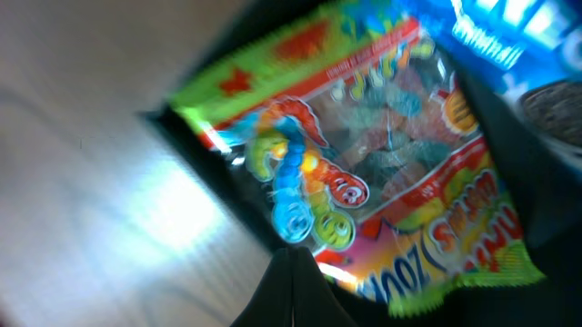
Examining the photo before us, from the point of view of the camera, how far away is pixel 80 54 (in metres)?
0.21

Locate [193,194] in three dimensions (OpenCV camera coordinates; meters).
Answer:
(-0.068, 0.024, 0.211)

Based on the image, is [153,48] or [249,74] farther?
[153,48]

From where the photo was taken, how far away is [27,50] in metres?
0.22

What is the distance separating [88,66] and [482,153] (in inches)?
10.35

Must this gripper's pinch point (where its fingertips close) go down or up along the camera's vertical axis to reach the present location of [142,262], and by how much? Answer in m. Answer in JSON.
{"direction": "down", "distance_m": 0.044}

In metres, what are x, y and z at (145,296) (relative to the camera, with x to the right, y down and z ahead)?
(-0.115, 0.109, 0.237)

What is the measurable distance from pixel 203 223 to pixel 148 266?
64mm

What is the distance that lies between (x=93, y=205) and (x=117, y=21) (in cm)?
14.0

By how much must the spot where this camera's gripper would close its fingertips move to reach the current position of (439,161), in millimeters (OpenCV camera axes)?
(82, -35, 65)

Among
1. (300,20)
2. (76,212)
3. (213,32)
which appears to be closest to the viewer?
(300,20)

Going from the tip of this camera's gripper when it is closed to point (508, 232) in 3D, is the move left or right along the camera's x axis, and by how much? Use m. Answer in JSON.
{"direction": "right", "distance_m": 0.128}

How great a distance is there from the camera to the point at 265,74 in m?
0.16

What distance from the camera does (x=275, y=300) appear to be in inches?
2.41

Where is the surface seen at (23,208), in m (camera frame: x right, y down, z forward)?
(-0.223, 0.039, 0.246)

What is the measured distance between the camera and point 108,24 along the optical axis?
0.660ft

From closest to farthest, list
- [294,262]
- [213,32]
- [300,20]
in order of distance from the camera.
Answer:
[294,262]
[300,20]
[213,32]

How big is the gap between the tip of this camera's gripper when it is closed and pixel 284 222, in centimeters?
6.6

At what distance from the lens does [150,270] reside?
232 millimetres

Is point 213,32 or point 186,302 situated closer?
point 213,32

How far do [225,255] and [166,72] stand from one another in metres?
0.14

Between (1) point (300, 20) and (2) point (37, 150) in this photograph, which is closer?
(1) point (300, 20)

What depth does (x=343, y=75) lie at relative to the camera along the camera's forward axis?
156mm

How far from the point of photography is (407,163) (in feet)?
0.53

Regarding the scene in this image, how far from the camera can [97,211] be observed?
23.2 centimetres

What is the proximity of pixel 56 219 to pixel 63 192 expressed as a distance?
2.6 cm
